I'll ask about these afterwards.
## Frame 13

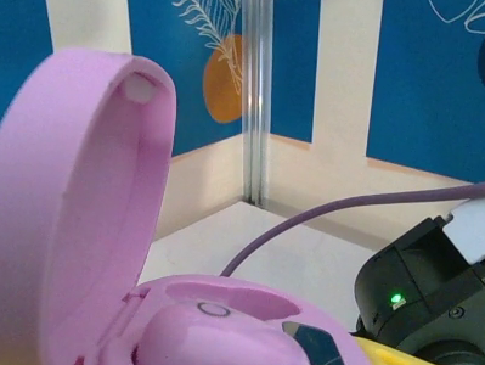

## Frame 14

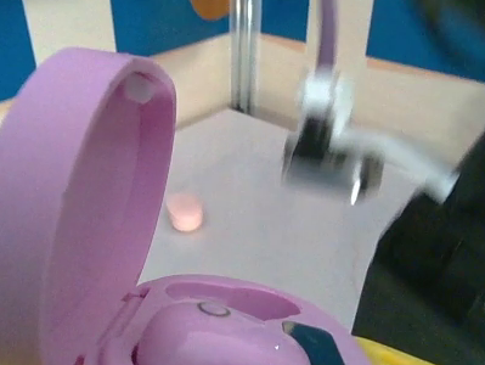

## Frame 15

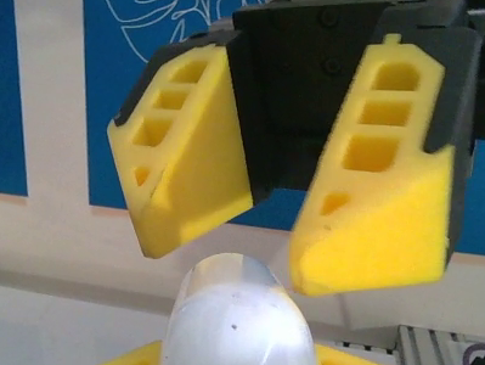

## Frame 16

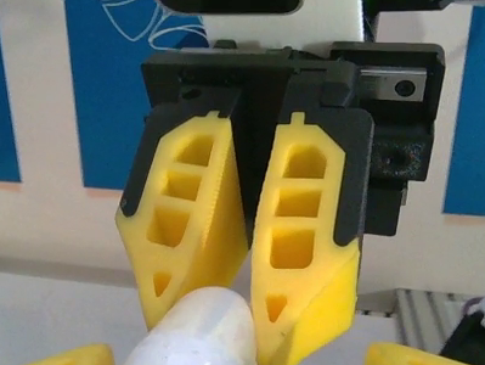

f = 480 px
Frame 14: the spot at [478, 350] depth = 6.7 inches
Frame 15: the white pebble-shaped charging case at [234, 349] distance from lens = 2.2 inches
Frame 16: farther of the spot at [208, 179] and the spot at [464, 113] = the spot at [464, 113]
